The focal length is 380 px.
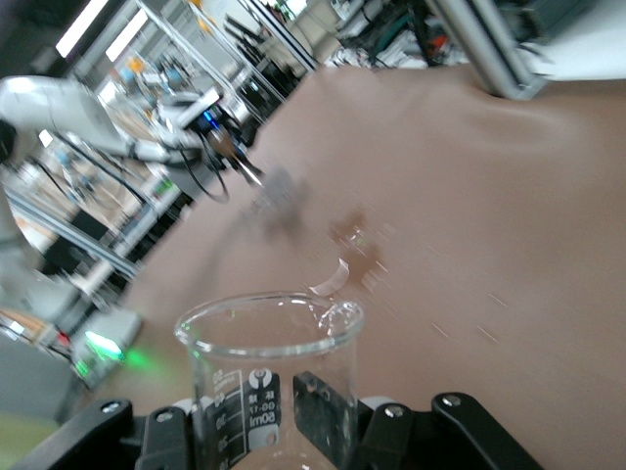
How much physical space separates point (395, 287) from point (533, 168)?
18.3 cm

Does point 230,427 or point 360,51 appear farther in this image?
point 360,51

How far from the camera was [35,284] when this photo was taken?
909mm

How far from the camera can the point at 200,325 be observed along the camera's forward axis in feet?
0.43

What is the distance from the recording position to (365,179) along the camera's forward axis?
62.1 cm

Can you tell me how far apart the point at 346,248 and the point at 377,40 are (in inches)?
29.20

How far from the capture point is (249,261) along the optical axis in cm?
76.8

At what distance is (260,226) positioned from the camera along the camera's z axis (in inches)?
33.45

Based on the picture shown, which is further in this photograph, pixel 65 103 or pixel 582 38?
pixel 65 103

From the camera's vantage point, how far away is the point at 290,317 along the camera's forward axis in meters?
0.20

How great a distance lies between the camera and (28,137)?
28.79 inches

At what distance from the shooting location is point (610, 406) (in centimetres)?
22.1

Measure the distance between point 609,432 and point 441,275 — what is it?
0.600 ft

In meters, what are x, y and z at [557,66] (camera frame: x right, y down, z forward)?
(0.297, -0.209, 0.460)

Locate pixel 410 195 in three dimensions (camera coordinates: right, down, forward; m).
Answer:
(0.126, -0.055, 0.502)

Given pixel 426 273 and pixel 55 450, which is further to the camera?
pixel 426 273

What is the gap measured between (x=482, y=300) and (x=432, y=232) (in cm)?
11.7

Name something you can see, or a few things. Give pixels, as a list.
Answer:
- round glass cup [266, 377]
